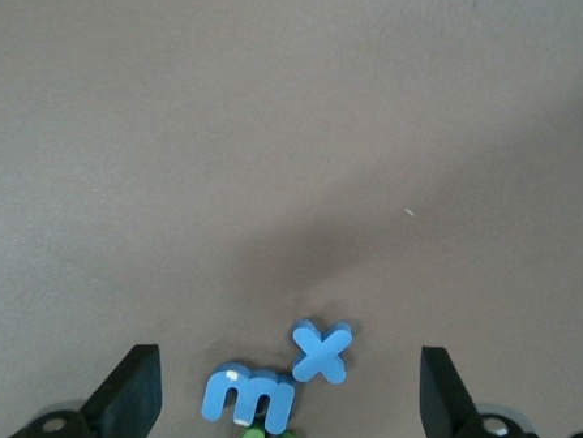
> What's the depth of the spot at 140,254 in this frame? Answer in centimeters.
I'd estimate 21.4 cm.
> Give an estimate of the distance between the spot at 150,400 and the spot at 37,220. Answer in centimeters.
10.2 cm or so.
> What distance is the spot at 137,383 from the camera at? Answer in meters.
0.141 m or so.
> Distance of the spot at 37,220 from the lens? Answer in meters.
Depth: 0.213 m.
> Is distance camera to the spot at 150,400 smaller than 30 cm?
Yep
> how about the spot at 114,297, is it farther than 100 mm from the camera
Yep
